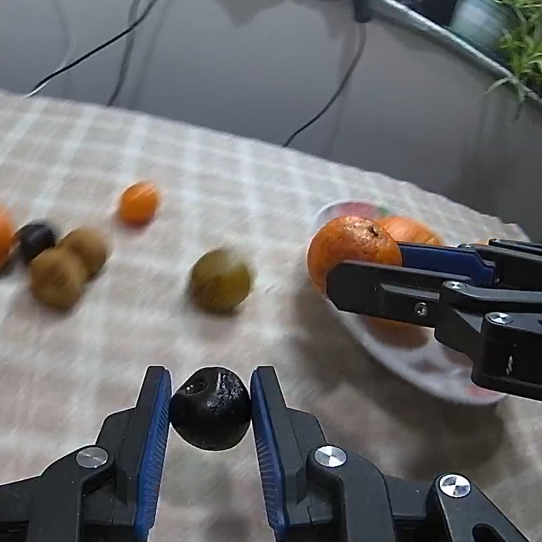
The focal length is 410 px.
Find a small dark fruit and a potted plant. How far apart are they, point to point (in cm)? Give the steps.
Small dark fruit: pixel (210, 410), depth ≈ 11.0 cm
Potted plant: pixel (502, 8), depth ≈ 43.2 cm
Offset across the image ≈ 65.1 cm
Depth offset = 43.2 - 11.0 = 32.2 cm
Total distance = sqrt(offset across the image^2 + depth offset^2) = sqrt(65.1^2 + 32.2^2) = 72.6 cm
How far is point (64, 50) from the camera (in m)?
0.446
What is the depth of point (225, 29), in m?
0.447
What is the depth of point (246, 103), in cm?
52.3
